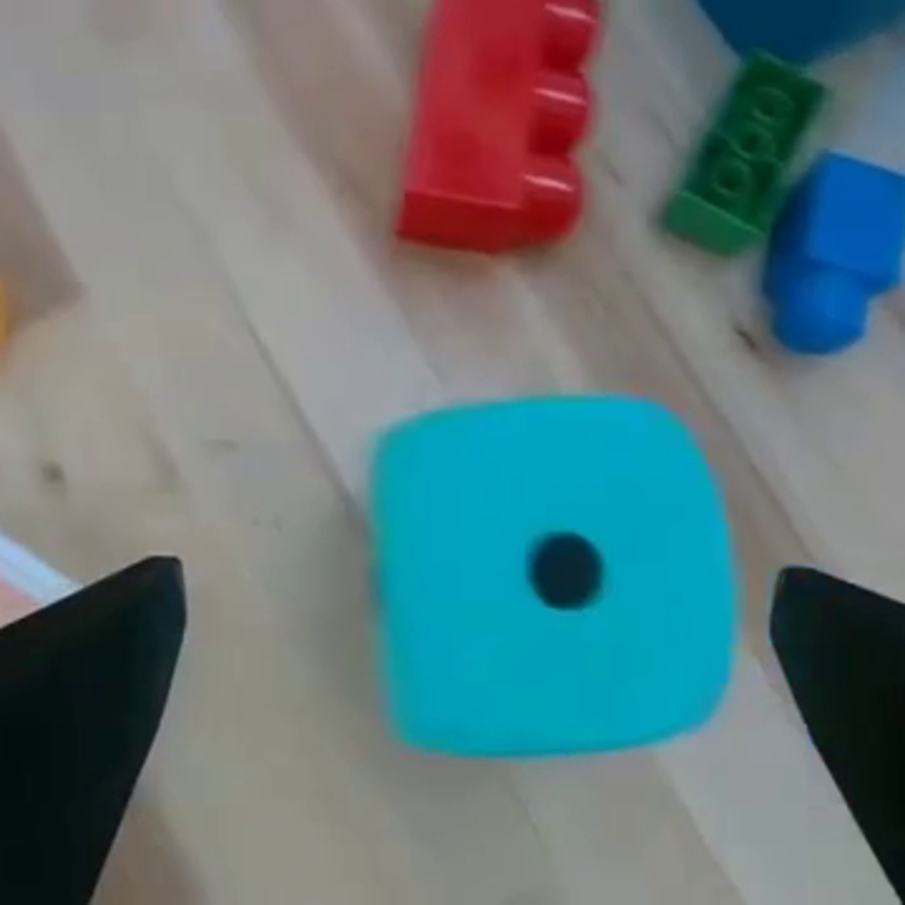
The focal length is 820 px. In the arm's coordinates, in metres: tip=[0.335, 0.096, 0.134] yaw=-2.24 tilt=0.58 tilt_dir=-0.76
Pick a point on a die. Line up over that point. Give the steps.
Die: pixel (554, 576)
Where the gripper would land: (437, 613)
Gap right in the picture ≈ 0.026 m
Gap up in the picture ≈ 0.008 m
Picture right, in the arm's axes = (cos(yaw), sin(yaw)) = (cos(-2.24), sin(-2.24)) = (-0.620, -0.784)
Picture up, in the arm's axes = (-sin(yaw), cos(yaw)) = (0.784, -0.620)
Move = gap right × picture right + gap up × picture up = 0.026 × (-0.620, -0.784) + 0.008 × (0.784, -0.620) = (-0.010, -0.025) m
Goal = tip + move = (0.335, 0.096) + (-0.010, -0.025) = (0.325, 0.071) m
Distance to move = √((-0.010)² + (-0.025)²) = 0.027 m
Lined up before the move (within 0.02 m)? 0.027 ≥ 0.02, so no
